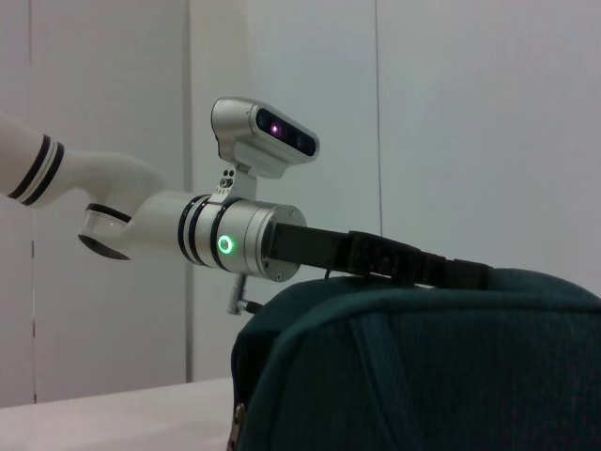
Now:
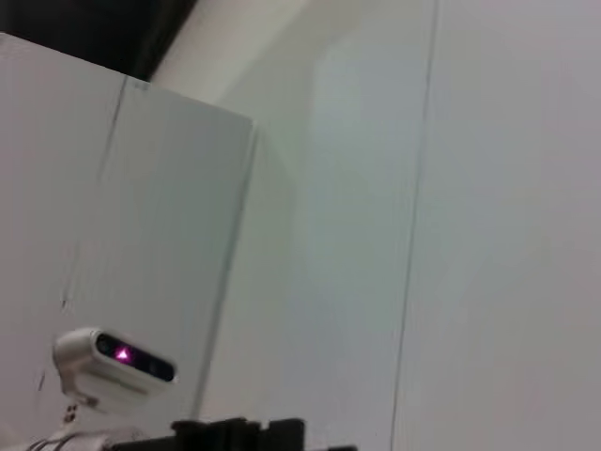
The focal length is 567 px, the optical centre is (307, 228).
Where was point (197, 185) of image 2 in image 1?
[137, 20]
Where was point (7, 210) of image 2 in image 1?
out of view
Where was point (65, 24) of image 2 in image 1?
out of view
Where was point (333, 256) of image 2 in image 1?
[298, 63]
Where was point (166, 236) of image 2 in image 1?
[118, 81]
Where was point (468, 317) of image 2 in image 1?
[441, 86]
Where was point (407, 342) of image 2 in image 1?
[384, 127]
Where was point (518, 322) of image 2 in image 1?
[490, 78]
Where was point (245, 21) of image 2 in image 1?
out of view
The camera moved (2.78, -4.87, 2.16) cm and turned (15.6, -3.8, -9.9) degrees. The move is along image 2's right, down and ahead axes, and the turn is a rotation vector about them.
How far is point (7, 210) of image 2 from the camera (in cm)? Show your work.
In image 1: out of view, so can't triangulate
Depth ~ 121.6 cm
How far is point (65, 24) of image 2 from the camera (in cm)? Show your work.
In image 1: out of view, so can't triangulate
Depth ~ 336.9 cm
